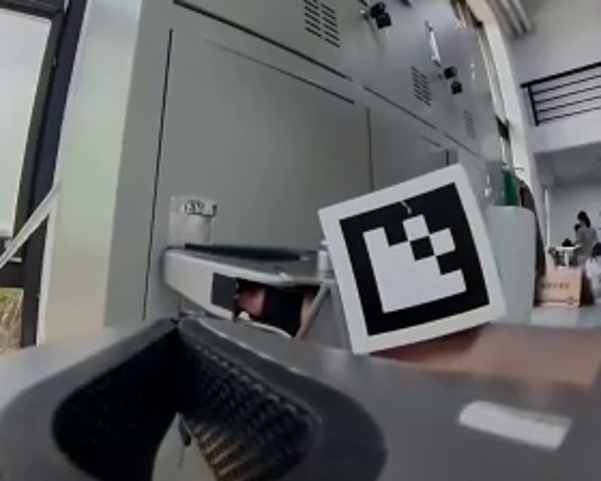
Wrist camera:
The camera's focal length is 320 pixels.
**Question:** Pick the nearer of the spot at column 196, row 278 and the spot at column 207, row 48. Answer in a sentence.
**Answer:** In the depth comparison of the spot at column 196, row 278 and the spot at column 207, row 48, the closer one is the spot at column 196, row 278.

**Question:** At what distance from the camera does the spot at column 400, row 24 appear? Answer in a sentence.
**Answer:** Seen from the camera, the spot at column 400, row 24 lies at a depth of 55.7 cm.

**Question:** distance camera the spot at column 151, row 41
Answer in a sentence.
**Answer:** In camera coordinates, the spot at column 151, row 41 has a depth of 20.8 cm.

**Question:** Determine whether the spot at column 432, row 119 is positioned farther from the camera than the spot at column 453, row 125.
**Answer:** nope

